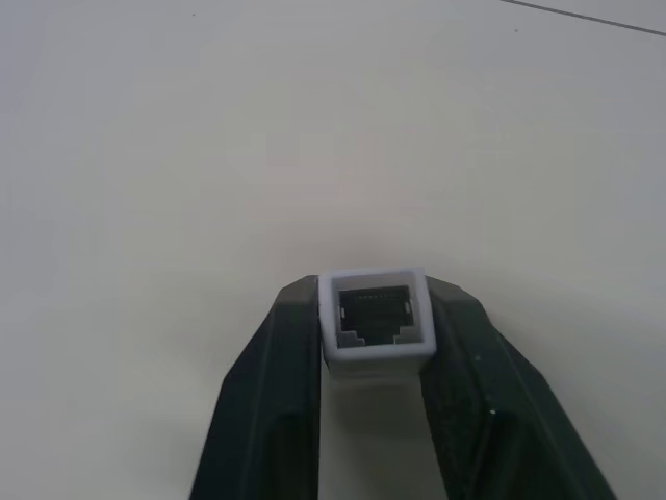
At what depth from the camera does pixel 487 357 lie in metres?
0.064

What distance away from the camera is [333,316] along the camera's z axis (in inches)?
3.01

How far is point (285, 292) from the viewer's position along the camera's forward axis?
79 mm

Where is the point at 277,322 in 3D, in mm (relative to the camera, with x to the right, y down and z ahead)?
(-9, 12, 70)

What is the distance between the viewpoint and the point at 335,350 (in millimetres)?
73

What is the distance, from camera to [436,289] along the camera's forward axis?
7.9 centimetres

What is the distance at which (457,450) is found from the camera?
6.7 cm

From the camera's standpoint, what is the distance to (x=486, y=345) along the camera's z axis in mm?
65

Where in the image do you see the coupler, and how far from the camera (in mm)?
(377, 318), 82 mm

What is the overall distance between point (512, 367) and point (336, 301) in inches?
1.28

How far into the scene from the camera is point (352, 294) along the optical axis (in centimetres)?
8.2

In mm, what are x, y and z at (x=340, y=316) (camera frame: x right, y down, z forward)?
(2, 12, 80)

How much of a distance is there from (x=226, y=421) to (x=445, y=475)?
0.042 meters
